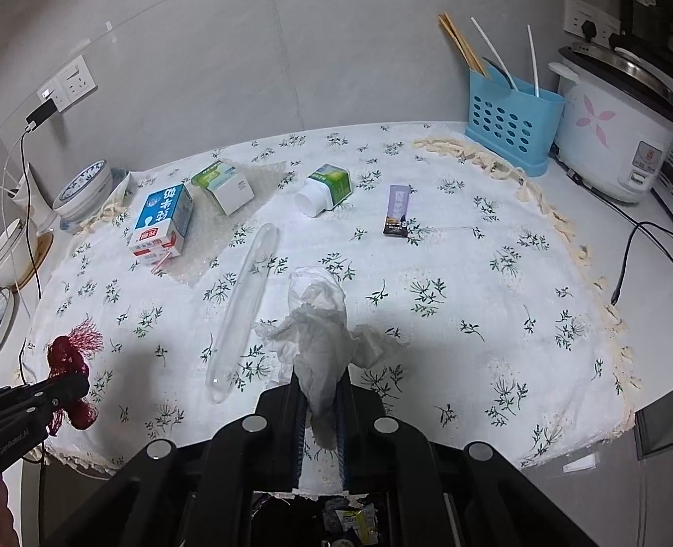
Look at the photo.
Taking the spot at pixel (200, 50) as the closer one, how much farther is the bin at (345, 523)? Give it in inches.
It's 3.9 in deeper.

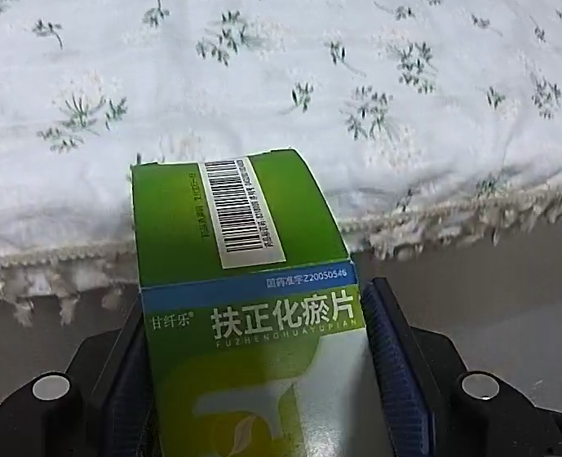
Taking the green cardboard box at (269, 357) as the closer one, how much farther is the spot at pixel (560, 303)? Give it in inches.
It's 44.8 in deeper.

